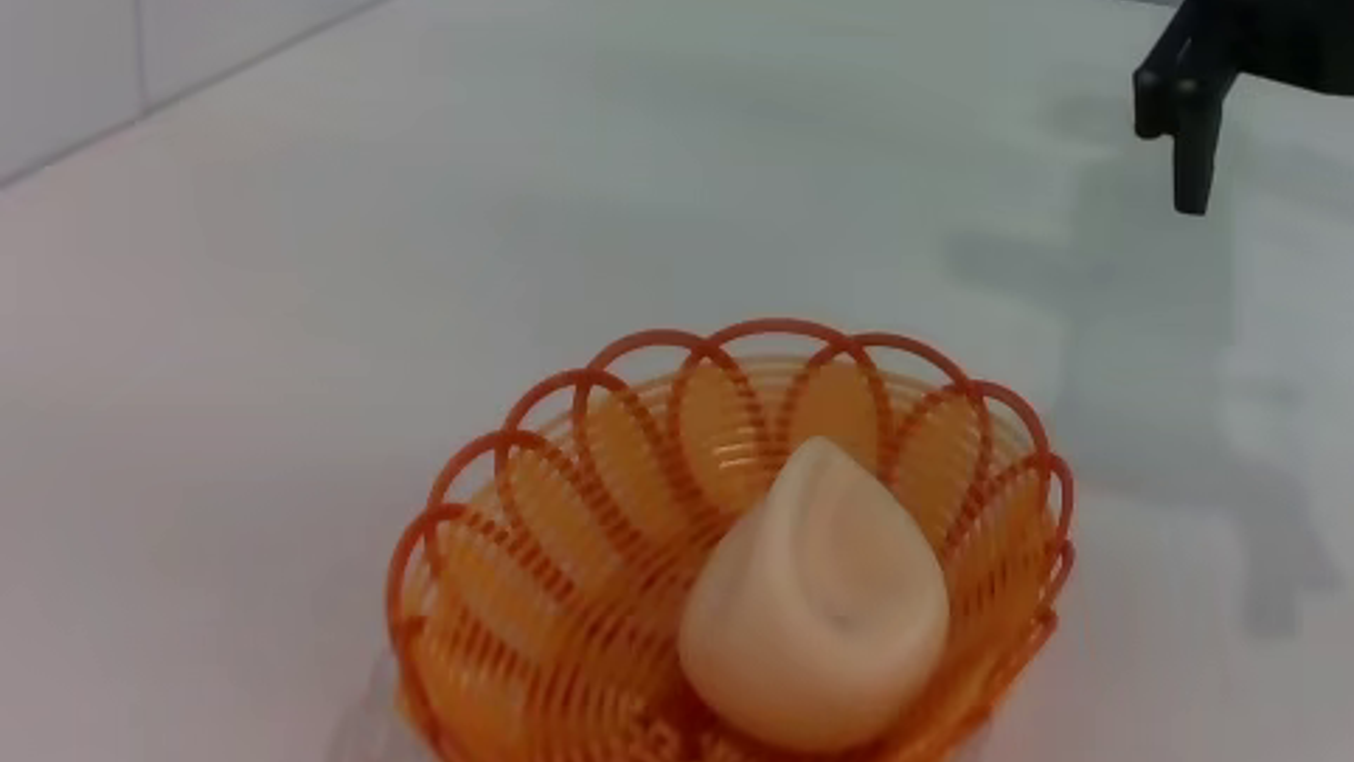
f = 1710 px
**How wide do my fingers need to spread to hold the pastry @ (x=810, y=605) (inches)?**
Roughly 2.0 inches.

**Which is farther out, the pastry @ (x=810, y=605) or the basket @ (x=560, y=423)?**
It would be the basket.

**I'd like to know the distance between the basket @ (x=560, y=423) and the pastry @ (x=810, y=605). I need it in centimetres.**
About 9.9 centimetres apart.

